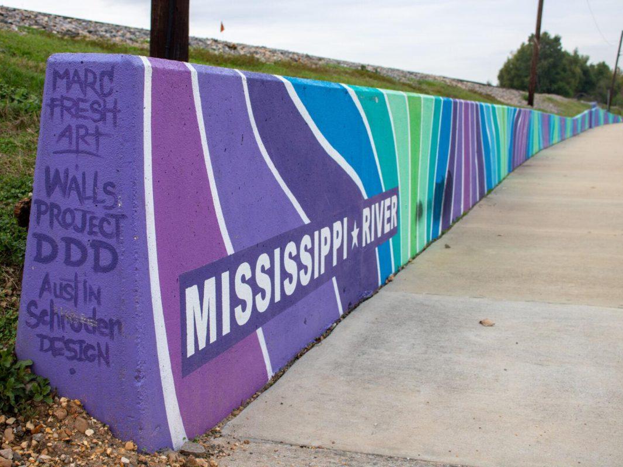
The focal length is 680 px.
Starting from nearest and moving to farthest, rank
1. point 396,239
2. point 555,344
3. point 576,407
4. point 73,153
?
point 73,153 < point 576,407 < point 555,344 < point 396,239

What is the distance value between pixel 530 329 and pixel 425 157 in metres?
3.02

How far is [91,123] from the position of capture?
2.66 metres

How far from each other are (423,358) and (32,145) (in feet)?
12.0

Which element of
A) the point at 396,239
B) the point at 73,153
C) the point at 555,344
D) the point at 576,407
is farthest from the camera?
the point at 396,239

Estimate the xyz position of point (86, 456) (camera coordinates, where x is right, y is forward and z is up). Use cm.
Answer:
(-86, 259, -85)

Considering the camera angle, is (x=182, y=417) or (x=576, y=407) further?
(x=576, y=407)

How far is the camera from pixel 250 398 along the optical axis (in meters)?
3.56

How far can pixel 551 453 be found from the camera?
9.96ft

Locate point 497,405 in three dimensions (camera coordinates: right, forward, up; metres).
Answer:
(0.95, 3.52, -0.88)

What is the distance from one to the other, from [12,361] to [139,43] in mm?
23990

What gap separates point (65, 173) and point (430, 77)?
4967cm

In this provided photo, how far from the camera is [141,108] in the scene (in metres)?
2.65

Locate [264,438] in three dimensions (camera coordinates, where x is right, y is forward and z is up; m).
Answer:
(-0.22, 3.12, -0.93)

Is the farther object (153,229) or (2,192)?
(2,192)

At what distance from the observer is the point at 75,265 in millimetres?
2738

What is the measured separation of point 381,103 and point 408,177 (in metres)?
1.15

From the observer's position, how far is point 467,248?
7.50 m

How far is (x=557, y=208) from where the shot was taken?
10290 millimetres

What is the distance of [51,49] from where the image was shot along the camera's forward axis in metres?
11.7

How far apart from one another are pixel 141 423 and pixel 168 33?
3649 millimetres

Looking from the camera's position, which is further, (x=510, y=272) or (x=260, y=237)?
(x=510, y=272)

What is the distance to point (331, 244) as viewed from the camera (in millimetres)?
4631
